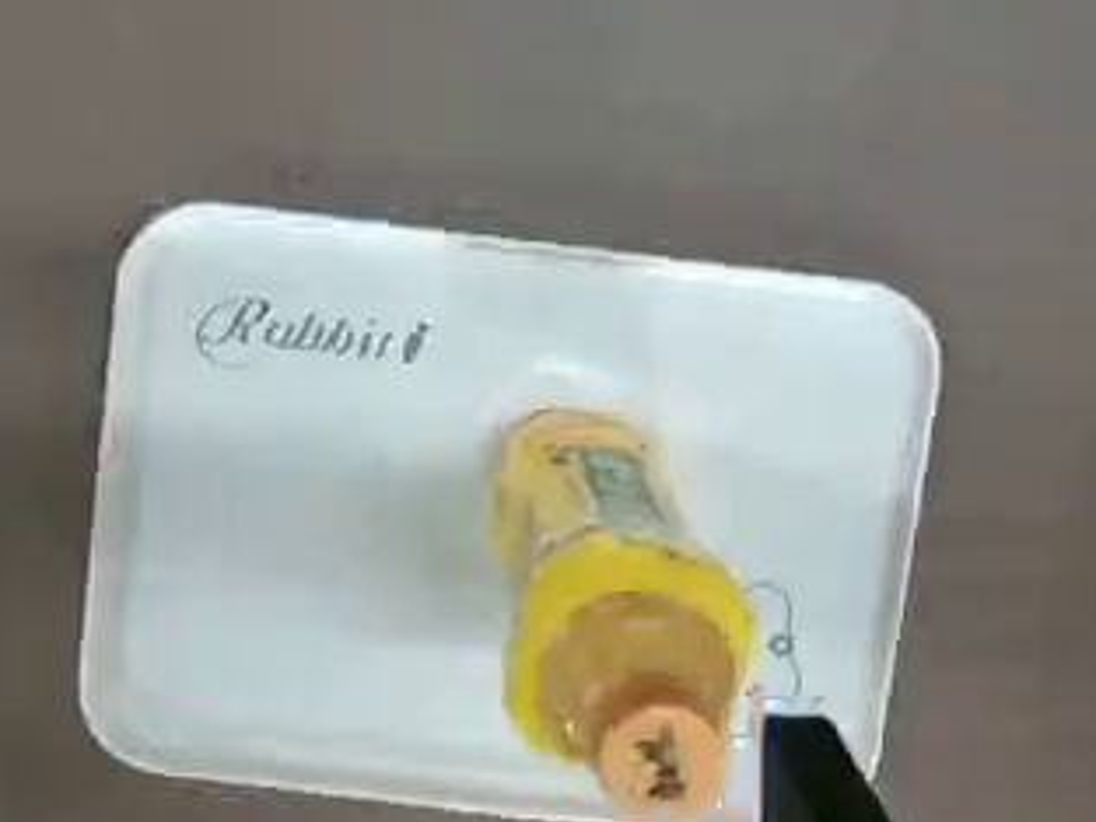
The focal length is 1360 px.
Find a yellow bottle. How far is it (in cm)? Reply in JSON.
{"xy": [628, 652], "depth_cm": 32.6}
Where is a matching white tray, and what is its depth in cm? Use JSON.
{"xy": [316, 372], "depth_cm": 51.2}
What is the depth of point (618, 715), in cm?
30.7
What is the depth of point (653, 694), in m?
0.309
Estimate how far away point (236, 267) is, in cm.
50.8
